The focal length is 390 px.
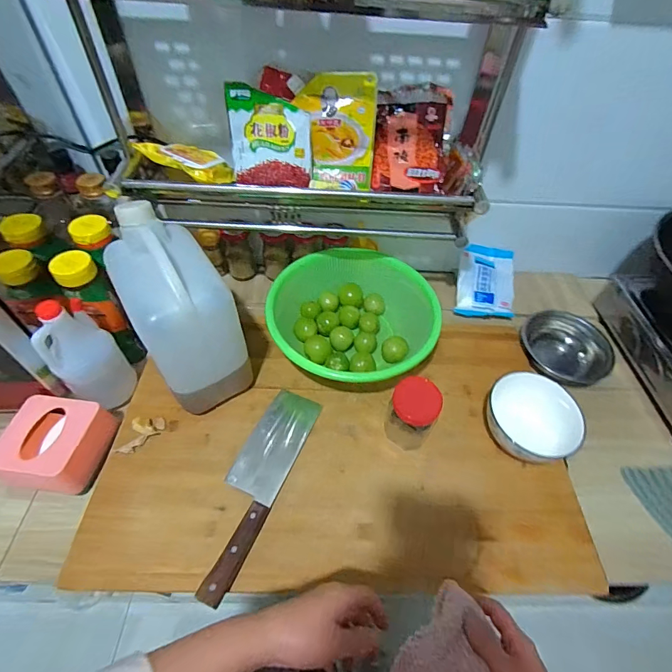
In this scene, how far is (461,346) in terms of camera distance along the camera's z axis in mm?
737

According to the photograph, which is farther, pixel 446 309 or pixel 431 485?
pixel 446 309

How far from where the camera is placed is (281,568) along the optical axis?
512 millimetres

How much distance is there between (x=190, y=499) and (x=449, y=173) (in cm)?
62.8

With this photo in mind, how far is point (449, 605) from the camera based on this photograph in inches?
15.32

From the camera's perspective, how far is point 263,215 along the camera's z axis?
768mm

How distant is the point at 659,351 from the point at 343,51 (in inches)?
28.34

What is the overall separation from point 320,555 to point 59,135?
737mm

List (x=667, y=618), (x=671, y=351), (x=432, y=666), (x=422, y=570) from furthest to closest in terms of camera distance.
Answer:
(x=667, y=618)
(x=671, y=351)
(x=422, y=570)
(x=432, y=666)

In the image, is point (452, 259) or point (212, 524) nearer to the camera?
point (212, 524)

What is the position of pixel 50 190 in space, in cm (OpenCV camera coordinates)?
(-43.2, -22.3, 59.4)

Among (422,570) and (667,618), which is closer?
(422,570)

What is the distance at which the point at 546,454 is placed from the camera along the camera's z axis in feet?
1.758

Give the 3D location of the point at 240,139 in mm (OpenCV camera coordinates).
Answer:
(-141, -295, 566)

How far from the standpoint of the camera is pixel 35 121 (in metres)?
0.609

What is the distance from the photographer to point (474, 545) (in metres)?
0.529

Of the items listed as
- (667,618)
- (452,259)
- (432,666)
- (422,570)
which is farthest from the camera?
(667,618)

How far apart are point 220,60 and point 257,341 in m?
0.442

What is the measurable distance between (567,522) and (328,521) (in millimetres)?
330

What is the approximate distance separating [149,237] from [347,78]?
0.345m

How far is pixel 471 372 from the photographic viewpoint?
2.279 ft

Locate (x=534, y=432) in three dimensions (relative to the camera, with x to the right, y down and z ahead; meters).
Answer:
(0.285, 0.136, 0.550)

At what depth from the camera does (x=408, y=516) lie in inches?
21.75
